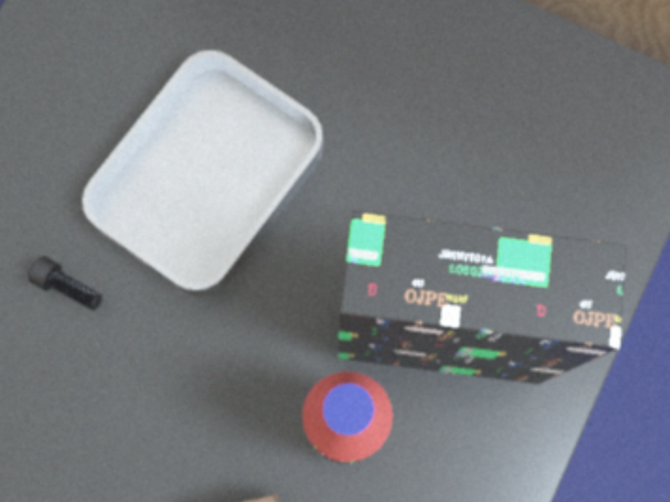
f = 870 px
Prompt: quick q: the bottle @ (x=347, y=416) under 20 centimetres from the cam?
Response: no

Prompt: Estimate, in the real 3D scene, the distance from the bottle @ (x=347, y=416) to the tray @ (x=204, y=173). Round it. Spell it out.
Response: thirty-one centimetres

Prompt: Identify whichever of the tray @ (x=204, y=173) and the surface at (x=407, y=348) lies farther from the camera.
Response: the tray @ (x=204, y=173)

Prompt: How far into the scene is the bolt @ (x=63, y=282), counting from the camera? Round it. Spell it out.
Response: sixty-nine centimetres

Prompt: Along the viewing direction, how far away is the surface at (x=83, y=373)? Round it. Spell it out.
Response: sixty-nine centimetres

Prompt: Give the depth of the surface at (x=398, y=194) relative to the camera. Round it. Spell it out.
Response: seventy-three centimetres

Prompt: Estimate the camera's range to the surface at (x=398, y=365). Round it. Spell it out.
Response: sixty-nine centimetres

